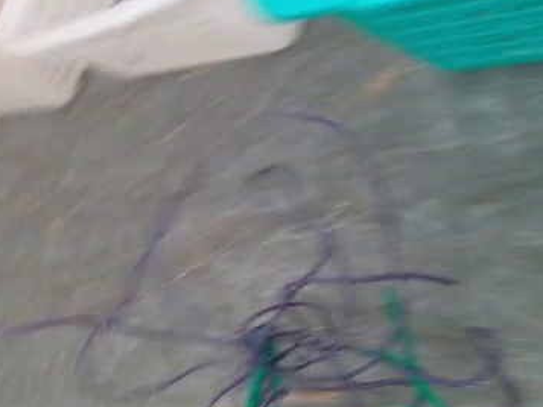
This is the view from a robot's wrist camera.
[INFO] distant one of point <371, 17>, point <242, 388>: point <242, 388>
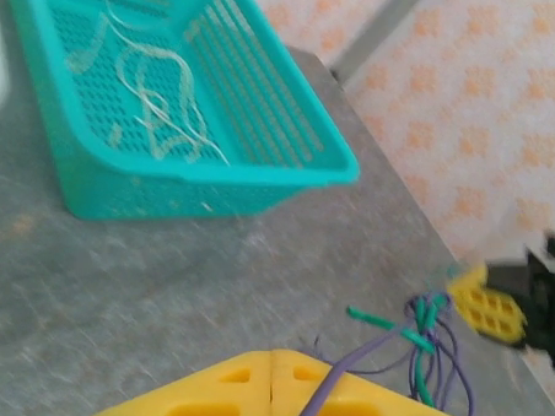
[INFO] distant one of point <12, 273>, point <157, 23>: point <157, 23>
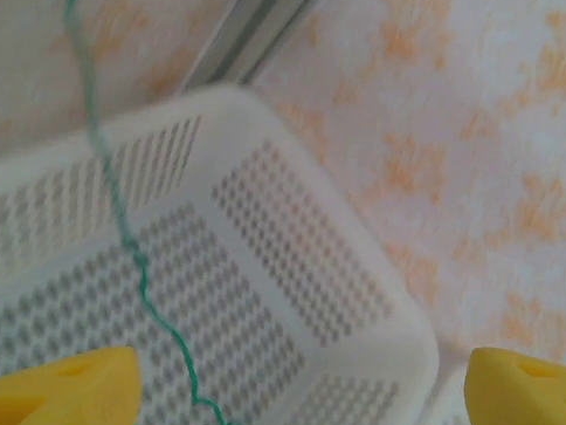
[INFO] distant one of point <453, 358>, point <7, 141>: point <453, 358>
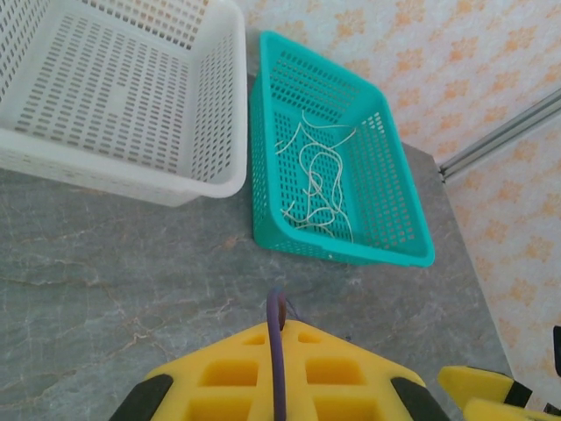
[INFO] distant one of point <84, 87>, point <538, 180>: point <538, 180>
